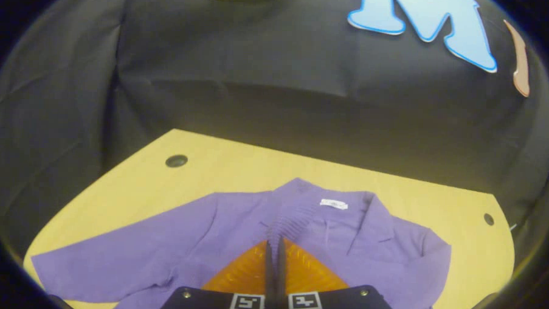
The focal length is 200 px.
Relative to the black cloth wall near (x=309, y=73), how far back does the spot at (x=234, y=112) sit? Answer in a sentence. The spot at (x=234, y=112) is more remote from the camera than the black cloth wall near (x=309, y=73) by 10cm.
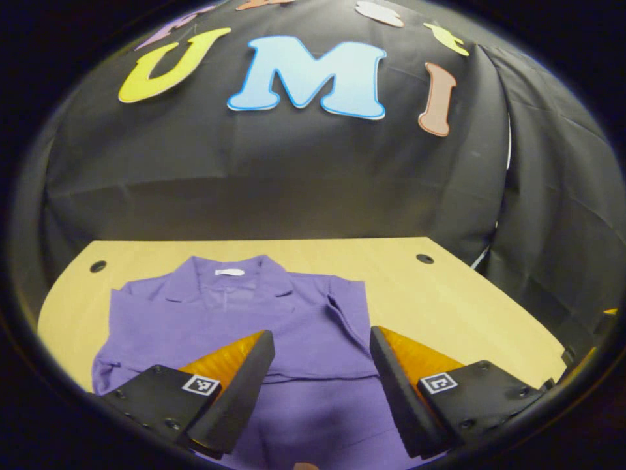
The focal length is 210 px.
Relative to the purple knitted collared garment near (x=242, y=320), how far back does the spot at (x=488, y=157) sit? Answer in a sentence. The spot at (x=488, y=157) is more remote from the camera than the purple knitted collared garment near (x=242, y=320) by 26cm.
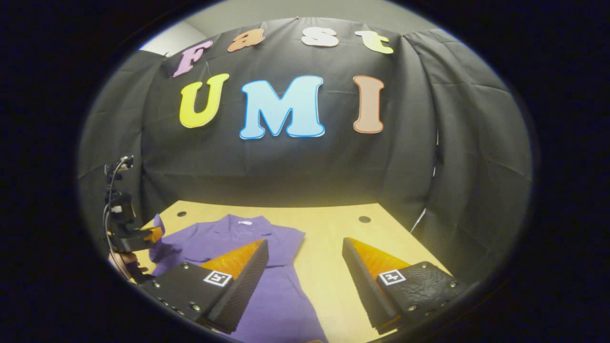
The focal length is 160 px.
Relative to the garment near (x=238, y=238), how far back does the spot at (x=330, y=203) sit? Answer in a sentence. The spot at (x=330, y=203) is more remote from the camera than the garment near (x=238, y=238) by 24cm.
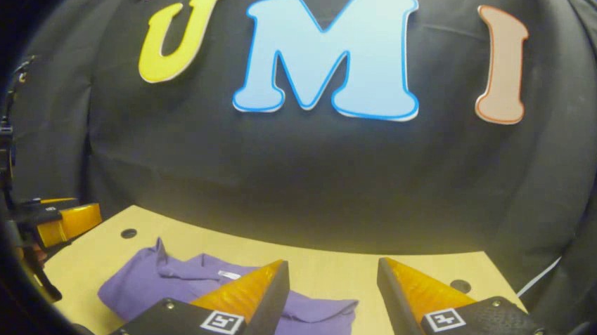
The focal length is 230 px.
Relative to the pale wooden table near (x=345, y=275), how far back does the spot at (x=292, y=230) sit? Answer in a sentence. The spot at (x=292, y=230) is more remote from the camera than the pale wooden table near (x=345, y=275) by 9cm.
